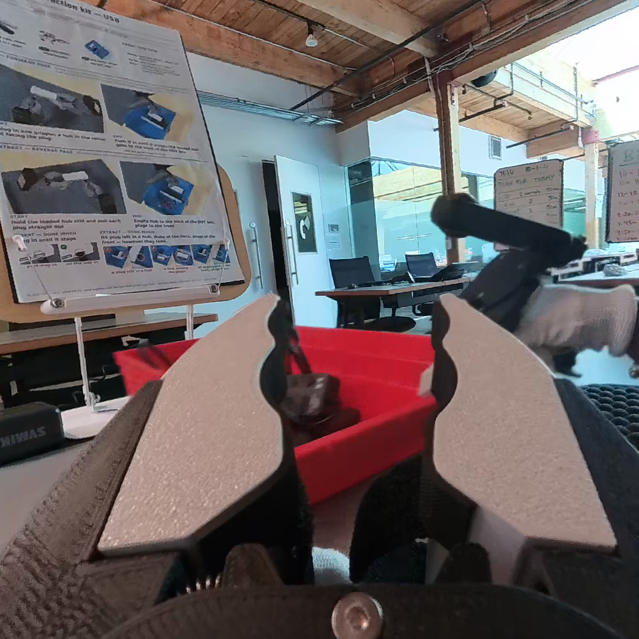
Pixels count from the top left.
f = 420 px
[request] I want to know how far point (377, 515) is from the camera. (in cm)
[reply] Roughly 16.9 centimeters
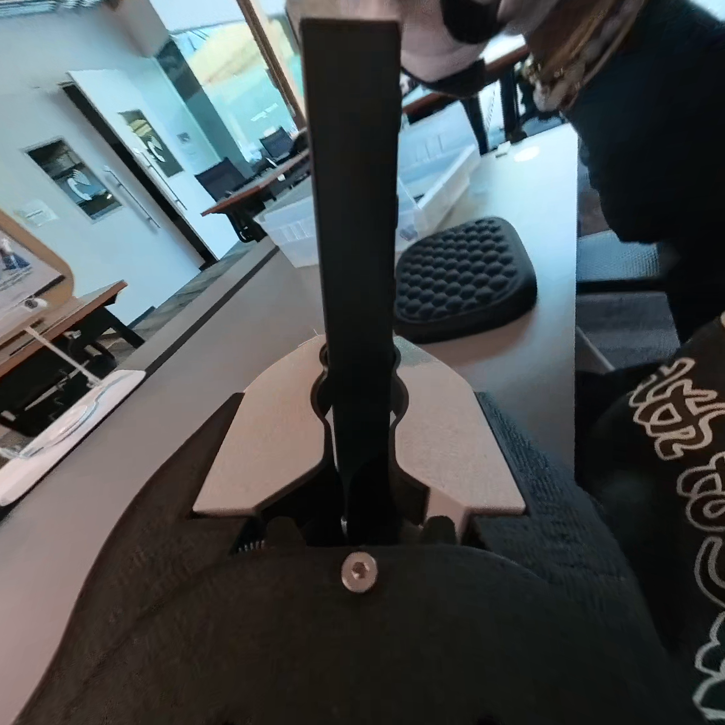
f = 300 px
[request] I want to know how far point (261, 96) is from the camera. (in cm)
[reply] Roughly 473.4 centimeters
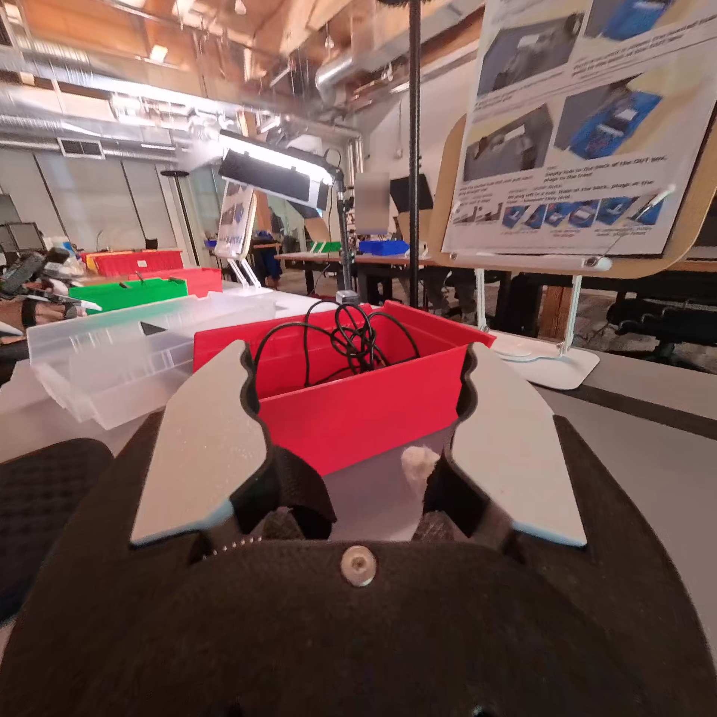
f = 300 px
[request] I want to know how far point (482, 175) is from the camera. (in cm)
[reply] Roughly 46.4 centimeters
